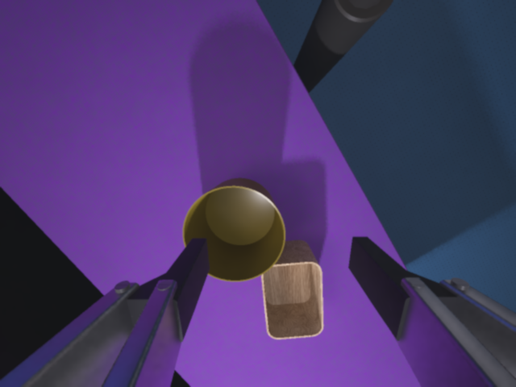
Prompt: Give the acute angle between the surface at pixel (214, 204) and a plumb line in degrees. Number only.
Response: 90

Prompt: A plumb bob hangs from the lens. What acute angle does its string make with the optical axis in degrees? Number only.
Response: 12

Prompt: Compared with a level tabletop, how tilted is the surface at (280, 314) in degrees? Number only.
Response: 90

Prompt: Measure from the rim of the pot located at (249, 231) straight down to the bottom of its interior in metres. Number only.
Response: 0.097

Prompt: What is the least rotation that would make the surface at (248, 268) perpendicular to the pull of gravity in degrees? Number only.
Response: 88

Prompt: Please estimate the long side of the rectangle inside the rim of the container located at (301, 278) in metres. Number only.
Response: 0.129

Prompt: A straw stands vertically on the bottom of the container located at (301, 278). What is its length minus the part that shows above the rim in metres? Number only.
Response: 0.071

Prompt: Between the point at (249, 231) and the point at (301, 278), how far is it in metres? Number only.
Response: 0.136

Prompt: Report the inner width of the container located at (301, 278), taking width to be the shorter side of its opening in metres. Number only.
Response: 0.086

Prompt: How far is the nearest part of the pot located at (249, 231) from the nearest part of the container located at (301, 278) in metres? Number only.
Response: 0.009

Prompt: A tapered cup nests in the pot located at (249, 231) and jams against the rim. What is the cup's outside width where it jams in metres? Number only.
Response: 0.129

